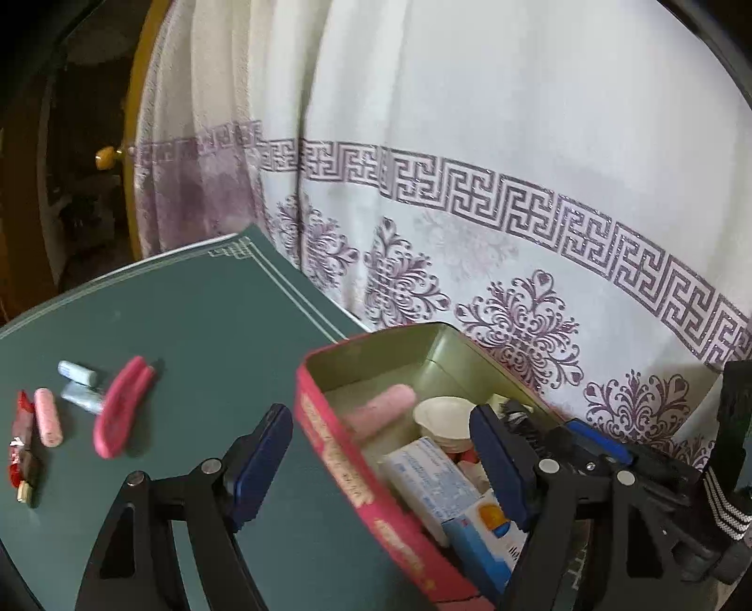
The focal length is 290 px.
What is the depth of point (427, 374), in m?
0.32
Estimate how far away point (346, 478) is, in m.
0.18
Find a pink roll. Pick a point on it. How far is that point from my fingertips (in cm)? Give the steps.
Where the fingertips would meet: pixel (379, 405), depth: about 13.1 cm
Pink roll: pixel (387, 406), depth: about 23.9 cm
Forward = object depth - fingertip depth = 23.9 - 13.1 = 10.8 cm
Right of the fingertips: about 0.7 cm
Down from the fingertips: about 3.0 cm
Distance = sqrt(forward^2 + right^2 + down^2) = sqrt(10.8^2 + 0.7^2 + 3.0^2) = 11.2 cm
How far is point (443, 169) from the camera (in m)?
0.21
